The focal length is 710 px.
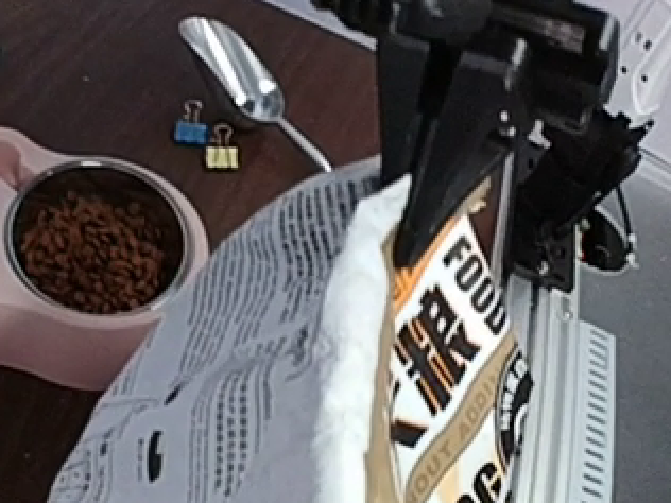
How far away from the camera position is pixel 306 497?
0.472ft

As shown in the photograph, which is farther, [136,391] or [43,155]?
[43,155]

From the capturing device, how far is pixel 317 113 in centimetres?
66.2

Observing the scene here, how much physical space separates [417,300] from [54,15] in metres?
0.522

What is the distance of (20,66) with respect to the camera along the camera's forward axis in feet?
1.857

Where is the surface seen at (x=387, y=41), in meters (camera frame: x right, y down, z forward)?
(0.018, -0.070, 0.232)

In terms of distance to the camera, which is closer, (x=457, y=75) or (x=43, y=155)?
(x=457, y=75)

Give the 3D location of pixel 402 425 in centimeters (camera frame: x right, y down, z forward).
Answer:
(2.5, 6.4, 25.9)

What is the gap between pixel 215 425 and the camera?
21.0 centimetres

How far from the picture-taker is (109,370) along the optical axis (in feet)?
1.325

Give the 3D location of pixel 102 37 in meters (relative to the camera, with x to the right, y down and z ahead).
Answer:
(-0.220, -0.201, 0.630)

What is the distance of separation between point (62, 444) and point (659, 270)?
0.583 m

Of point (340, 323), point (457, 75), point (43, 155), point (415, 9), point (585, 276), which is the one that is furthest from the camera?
point (585, 276)

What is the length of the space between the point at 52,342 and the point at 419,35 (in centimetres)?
30.7

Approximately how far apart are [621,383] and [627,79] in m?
0.249

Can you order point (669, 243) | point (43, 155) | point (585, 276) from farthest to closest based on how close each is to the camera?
point (669, 243)
point (585, 276)
point (43, 155)

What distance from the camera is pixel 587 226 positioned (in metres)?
0.691

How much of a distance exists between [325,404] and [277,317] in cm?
11.6

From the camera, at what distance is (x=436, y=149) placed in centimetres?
23.7

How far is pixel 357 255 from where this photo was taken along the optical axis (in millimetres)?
206

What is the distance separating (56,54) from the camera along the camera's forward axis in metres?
0.593

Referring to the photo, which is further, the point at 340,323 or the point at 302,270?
the point at 302,270

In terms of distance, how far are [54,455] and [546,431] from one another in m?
0.341
